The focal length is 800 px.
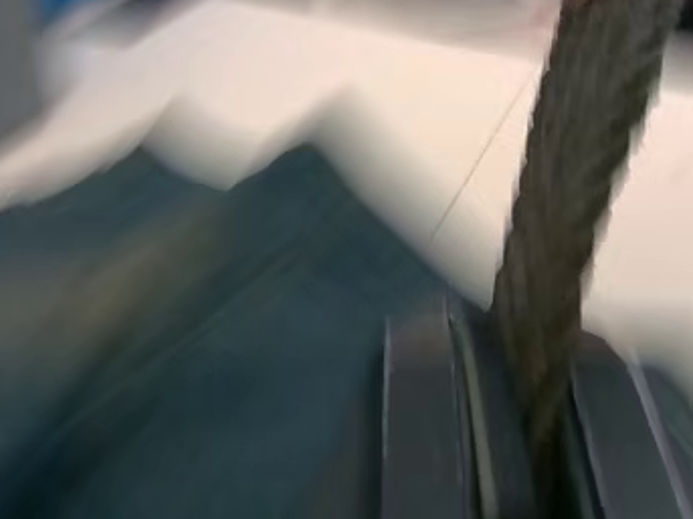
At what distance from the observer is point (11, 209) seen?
373 millimetres

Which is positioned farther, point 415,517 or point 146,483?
point 146,483

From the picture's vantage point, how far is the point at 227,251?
32.8 cm

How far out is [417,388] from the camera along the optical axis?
2.61 inches

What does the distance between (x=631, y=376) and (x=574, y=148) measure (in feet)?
0.066

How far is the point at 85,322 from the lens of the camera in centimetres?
29.2

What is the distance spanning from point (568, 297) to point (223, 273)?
0.261 metres

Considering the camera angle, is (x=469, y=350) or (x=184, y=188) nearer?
(x=469, y=350)

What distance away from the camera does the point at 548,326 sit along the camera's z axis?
0.066m

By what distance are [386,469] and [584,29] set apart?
0.132ft

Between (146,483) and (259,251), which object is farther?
(259,251)

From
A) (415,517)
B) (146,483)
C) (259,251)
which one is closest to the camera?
(415,517)

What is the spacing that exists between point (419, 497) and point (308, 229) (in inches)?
11.28

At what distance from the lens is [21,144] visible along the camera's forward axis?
0.457 meters

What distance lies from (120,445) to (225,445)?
0.107 feet

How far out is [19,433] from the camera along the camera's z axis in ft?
0.825

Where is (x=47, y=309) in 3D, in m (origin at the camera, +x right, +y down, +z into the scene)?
(-0.108, 0.018, 0.300)

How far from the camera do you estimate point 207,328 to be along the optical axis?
0.298 m

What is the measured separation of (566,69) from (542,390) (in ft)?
0.091

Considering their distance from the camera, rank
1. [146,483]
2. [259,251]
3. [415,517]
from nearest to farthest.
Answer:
[415,517] < [146,483] < [259,251]

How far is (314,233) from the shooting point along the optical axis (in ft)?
1.122

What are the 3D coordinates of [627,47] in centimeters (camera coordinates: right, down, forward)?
(2.2, -1.7, 6.1)

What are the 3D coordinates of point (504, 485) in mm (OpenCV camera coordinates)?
(13, 18, 62)
